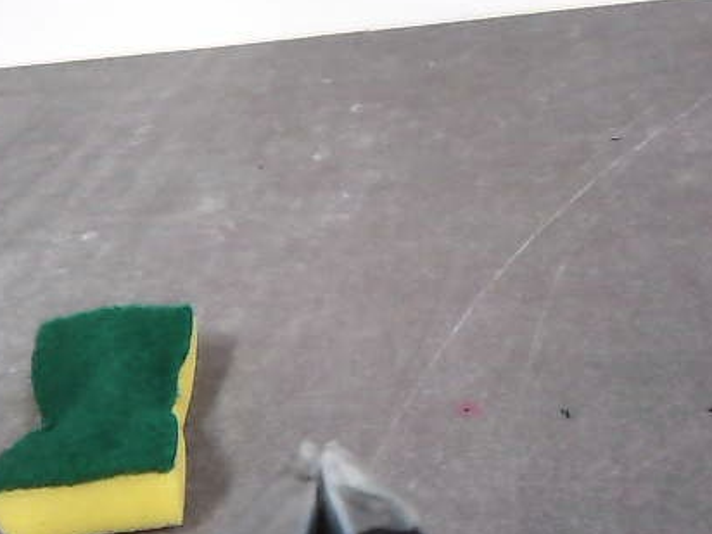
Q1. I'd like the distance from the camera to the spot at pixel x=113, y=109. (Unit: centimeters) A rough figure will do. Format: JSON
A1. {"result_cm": 67}

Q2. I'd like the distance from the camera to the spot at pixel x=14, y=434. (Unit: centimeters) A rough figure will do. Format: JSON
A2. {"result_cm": 33}

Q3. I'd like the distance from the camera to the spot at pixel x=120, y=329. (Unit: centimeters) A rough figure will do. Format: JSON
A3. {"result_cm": 32}

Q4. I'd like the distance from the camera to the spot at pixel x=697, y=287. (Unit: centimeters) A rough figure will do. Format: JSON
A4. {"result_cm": 36}

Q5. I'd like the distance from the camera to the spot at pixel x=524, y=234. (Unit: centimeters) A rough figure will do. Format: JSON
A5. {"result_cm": 42}

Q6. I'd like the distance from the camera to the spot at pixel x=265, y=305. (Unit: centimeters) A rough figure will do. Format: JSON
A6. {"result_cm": 39}

